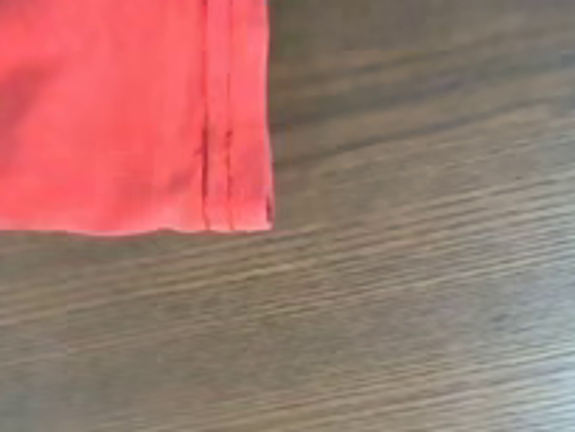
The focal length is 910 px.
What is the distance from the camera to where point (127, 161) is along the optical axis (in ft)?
0.789

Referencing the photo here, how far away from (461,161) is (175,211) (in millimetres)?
76

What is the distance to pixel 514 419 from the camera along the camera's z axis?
0.255 m

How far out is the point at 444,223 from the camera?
241mm

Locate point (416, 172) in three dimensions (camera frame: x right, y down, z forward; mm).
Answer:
(35, -12, 238)

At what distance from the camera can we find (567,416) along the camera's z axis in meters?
0.253

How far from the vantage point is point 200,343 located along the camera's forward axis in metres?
0.257

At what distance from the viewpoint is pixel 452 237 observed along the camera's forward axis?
0.242 m

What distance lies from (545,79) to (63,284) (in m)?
0.140

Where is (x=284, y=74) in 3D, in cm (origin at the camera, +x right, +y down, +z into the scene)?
(0.0, -3.6, 23.5)

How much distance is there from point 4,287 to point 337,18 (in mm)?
115

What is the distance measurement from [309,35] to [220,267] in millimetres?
67

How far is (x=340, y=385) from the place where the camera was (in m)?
0.257

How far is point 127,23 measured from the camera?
0.749 ft

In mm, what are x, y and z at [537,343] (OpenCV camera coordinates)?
(70, 36, 248)

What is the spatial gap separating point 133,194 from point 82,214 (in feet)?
0.047

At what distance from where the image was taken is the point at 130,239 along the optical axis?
25.1 centimetres

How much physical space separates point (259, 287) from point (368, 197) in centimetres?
3.9
